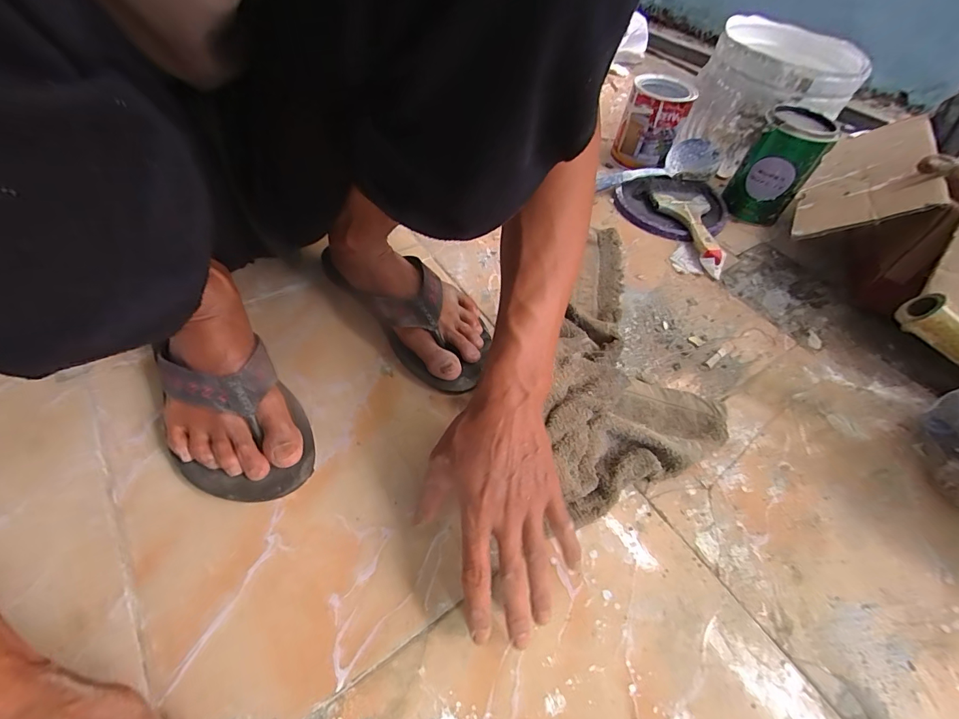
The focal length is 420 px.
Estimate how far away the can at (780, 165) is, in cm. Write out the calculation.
Edges: (816, 112), (734, 219)
Physical size ≈ 21.6 cm
Size in pixels = √((816 - 734)² + (219 - 112)²) = 135 px
Depth = focal length · physical size / size in pixels = 420 · 21.6 / 135 = 67.2 cm
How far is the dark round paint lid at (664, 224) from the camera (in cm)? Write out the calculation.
Edges: (613, 202), (727, 216)
Physical size ≈ 19.0 cm
Size in pixels = √((727 - 613)² + (216 - 202)²) = 115 px
Depth = focal length · physical size / size in pixels = 420 · 19.0 / 115 = 69.4 cm
